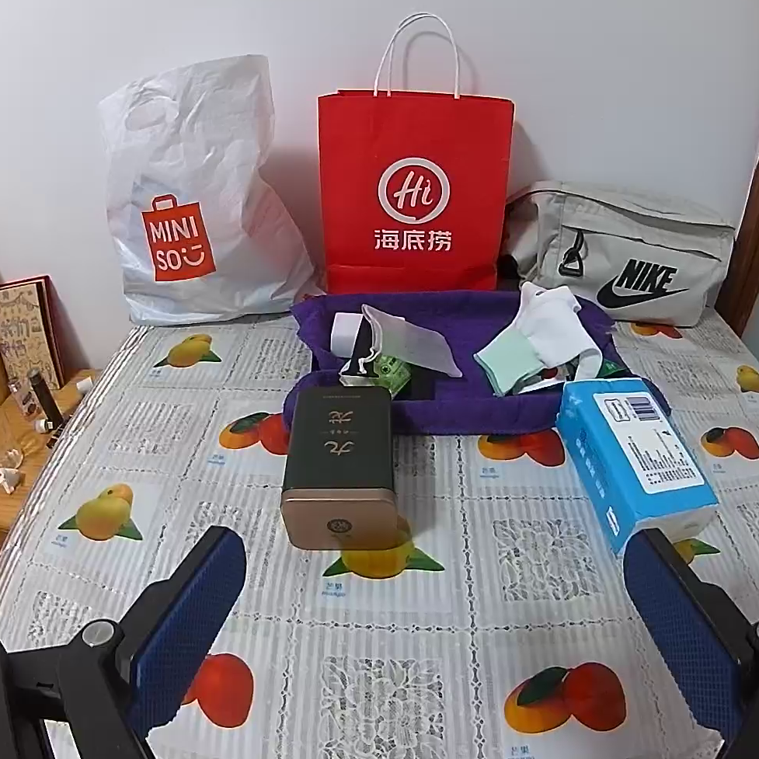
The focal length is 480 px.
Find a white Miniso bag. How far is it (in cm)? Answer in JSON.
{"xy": [186, 200], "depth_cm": 43.2}
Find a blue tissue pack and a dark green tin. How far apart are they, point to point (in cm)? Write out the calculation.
Blue tissue pack: at (638, 461), depth ≈ 35.8 cm
Dark green tin: at (337, 465), depth ≈ 33.1 cm
Difference across the image ≈ 23.2 cm
Depth difference = 35.8 - 33.1 = 2.7 cm
Total distance = √(difference across the image² + depth difference²) = √(23.2² + 2.7²) = 23.4 cm
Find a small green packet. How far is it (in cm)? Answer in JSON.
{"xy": [392, 370], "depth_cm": 45.7}
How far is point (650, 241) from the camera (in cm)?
58.2
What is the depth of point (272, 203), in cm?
50.8
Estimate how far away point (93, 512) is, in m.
0.34
